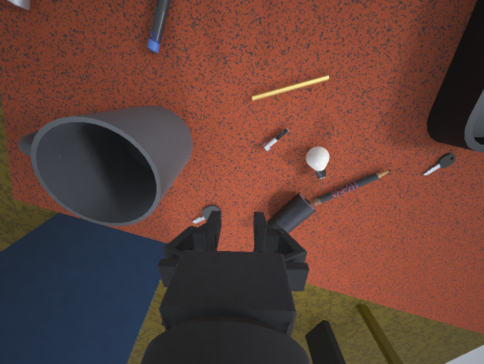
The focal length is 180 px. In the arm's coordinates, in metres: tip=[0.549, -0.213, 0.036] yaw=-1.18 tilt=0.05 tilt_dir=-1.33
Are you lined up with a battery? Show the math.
Battery: pixel (292, 214)
Going straight down, the gripper lands at: (236, 182)
Error right in the image ~ 0.072 m
Error up in the image ~ -0.032 m
Image right, in the arm's axes = (cos(yaw), sin(yaw)) = (cos(-1.18), sin(-1.18)) = (0.381, -0.925)
Image up, in the arm's axes = (-sin(yaw), cos(yaw)) = (0.925, 0.381)
Move = error right * image right + error up * image up = 0.072 * (0.381, -0.925) + (-0.032) * (0.925, 0.381) = (-0.002, -0.079) m
Target = tip + move = (0.549, -0.213) + (-0.002, -0.079) = (0.547, -0.292) m
Length of the move = sqrt((-0.002)**2 + (-0.079)**2) = 0.079 m
Lined up (within 0.02 m)? 0.079 >= 0.02, so no
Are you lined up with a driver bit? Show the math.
Driver bit: pixel (290, 87)
Going straight down, the gripper lands at: (236, 182)
Error right in the image ~ 0.057 m
Error up in the image ~ 0.116 m
Image right, in the arm's axes = (cos(yaw), sin(yaw)) = (cos(-1.18), sin(-1.18)) = (0.381, -0.925)
Image up, in the arm's axes = (-sin(yaw), cos(yaw)) = (0.925, 0.381)
Move = error right * image right + error up * image up = 0.057 * (0.381, -0.925) + 0.116 * (0.925, 0.381) = (0.129, -0.009) m
Target = tip + move = (0.549, -0.213) + (0.129, -0.009) = (0.678, -0.222) m
Length of the move = sqrt(0.129**2 + (-0.009)**2) = 0.129 m
Lined up (within 0.02 m)? 0.129 >= 0.02, so no
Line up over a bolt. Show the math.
Bolt: pixel (274, 140)
Going straight down, the gripper lands at: (236, 182)
Error right in the image ~ 0.044 m
Error up in the image ~ 0.061 m
Image right, in the arm's axes = (cos(yaw), sin(yaw)) = (cos(-1.18), sin(-1.18)) = (0.381, -0.925)
Image up, in the arm's axes = (-sin(yaw), cos(yaw)) = (0.925, 0.381)
Move = error right * image right + error up * image up = 0.044 * (0.381, -0.925) + 0.061 * (0.925, 0.381) = (0.073, -0.017) m
Target = tip + move = (0.549, -0.213) + (0.073, -0.017) = (0.622, -0.230) m
Length of the move = sqrt(0.073**2 + (-0.017)**2) = 0.075 m
Lined up to begin with (within 0.02 m)? 0.075 >= 0.02, so no
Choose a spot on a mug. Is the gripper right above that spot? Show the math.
Mug: pixel (110, 161)
Going straight down, the gripper lands at: (236, 182)
Error right in the image ~ -0.131 m
Error up in the image ~ 0.044 m
Image right, in the arm's axes = (cos(yaw), sin(yaw)) = (cos(-1.18), sin(-1.18)) = (0.381, -0.925)
Image up, in the arm's axes = (-sin(yaw), cos(yaw)) = (0.925, 0.381)
Move = error right * image right + error up * image up = -0.131 * (0.381, -0.925) + 0.044 * (0.925, 0.381) = (-0.009, 0.138) m
Target = tip + move = (0.549, -0.213) + (-0.009, 0.138) = (0.540, -0.075) m
Length of the move = sqrt((-0.009)**2 + 0.138**2) = 0.138 m
Lined up (within 0.02 m)? 0.138 >= 0.02, so no
